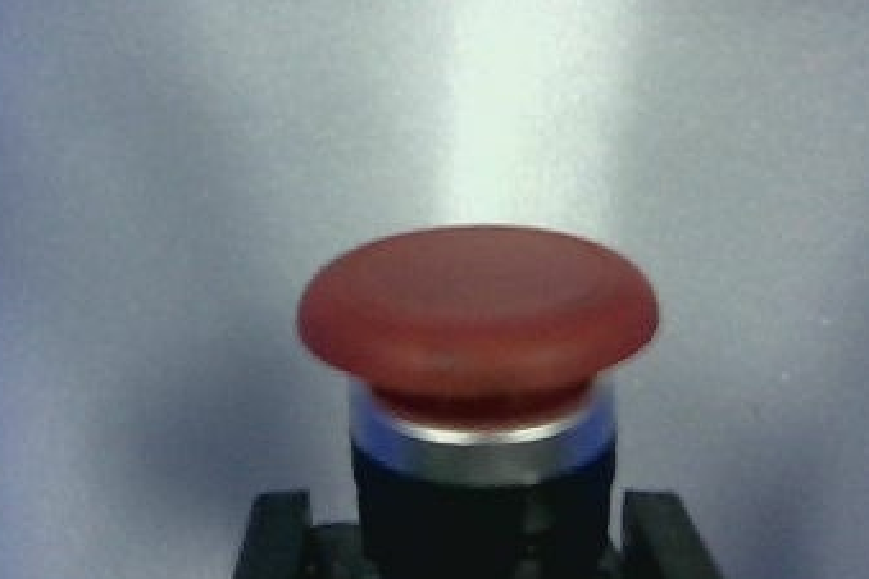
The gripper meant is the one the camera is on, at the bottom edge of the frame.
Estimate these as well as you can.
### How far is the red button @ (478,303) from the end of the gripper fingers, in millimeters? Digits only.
44

